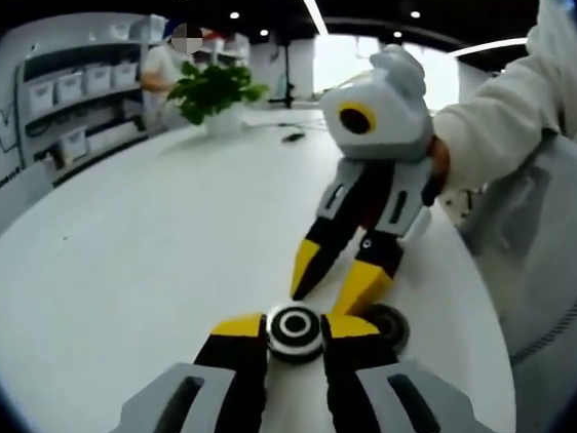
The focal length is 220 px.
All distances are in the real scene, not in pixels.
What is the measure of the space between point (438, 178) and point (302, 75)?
17.861 ft

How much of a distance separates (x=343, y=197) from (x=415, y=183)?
60 millimetres

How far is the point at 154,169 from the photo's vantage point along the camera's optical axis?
470mm

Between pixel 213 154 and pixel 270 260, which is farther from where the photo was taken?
pixel 213 154

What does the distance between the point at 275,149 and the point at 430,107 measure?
543.2cm

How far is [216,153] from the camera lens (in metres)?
0.545

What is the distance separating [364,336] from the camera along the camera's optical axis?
0.263 feet

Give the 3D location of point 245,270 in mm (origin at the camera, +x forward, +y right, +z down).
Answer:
(193, -39, 49)

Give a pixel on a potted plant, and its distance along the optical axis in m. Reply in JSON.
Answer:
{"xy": [216, 90], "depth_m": 0.609}

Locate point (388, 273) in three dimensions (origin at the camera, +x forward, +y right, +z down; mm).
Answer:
(124, 63, 36)

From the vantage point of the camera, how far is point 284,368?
11.5 cm

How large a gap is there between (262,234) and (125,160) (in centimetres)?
71.3

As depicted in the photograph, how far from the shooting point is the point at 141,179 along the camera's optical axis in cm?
42.3

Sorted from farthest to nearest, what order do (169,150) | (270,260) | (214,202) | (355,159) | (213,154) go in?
1. (169,150)
2. (213,154)
3. (214,202)
4. (270,260)
5. (355,159)

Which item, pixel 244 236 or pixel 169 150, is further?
pixel 169 150

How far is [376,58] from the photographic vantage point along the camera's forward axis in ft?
0.394

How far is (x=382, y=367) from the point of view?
57mm

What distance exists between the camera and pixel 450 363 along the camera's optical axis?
97 mm
